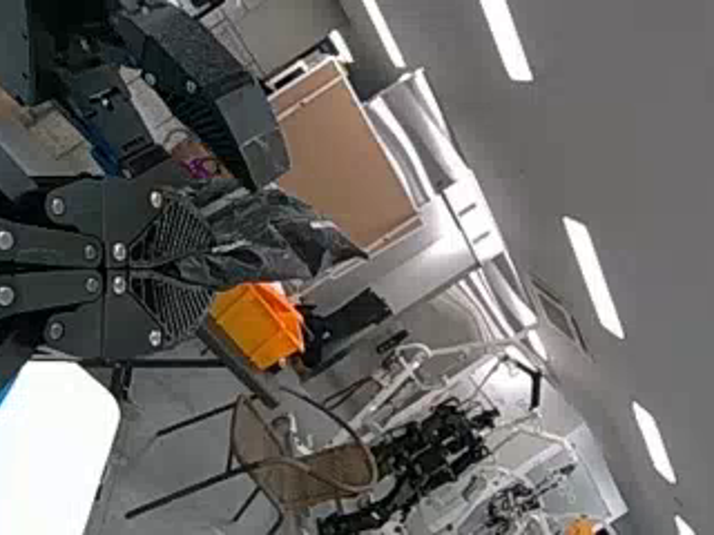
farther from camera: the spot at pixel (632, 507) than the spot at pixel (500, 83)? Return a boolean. true
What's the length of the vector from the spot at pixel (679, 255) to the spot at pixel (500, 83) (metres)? 1.67
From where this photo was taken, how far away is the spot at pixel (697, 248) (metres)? 2.54
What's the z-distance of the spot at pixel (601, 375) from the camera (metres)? 5.23
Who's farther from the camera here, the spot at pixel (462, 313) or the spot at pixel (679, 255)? spot at pixel (462, 313)
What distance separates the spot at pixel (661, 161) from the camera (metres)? 2.39
